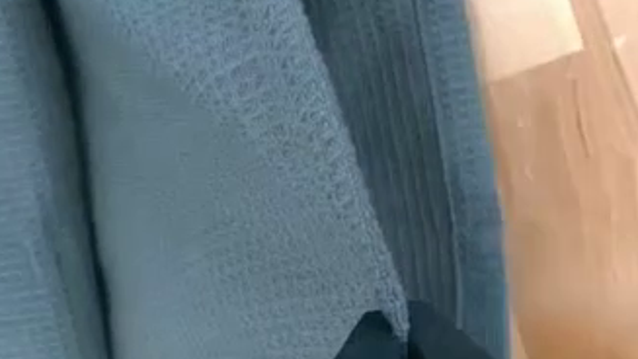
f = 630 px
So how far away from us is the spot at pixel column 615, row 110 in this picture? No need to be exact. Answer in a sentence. The picture puts the spot at pixel column 615, row 110 at a depth of 189 millimeters.
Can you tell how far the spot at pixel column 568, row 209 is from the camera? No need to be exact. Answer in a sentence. Seen from the camera, the spot at pixel column 568, row 209 lies at a depth of 196 millimeters.
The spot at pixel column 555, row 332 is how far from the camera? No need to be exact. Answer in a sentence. The spot at pixel column 555, row 332 has a depth from the camera of 201 millimeters.
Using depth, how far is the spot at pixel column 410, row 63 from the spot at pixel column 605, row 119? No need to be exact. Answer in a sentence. The real-world distance between the spot at pixel column 410, row 63 and the spot at pixel column 605, row 119 is approximately 62 millimeters.
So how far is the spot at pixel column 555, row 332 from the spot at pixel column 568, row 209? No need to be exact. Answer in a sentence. The spot at pixel column 555, row 332 and the spot at pixel column 568, row 209 are 41 millimeters apart.
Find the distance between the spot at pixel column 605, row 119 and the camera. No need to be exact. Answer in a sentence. Relative to the camera, the spot at pixel column 605, row 119 sits at a depth of 191 millimeters.
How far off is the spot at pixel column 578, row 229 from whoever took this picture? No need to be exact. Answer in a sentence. Seen from the camera, the spot at pixel column 578, row 229 lies at a depth of 196 millimeters.
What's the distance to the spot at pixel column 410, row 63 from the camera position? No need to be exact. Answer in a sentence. In camera coordinates, the spot at pixel column 410, row 63 has a depth of 187 millimeters.
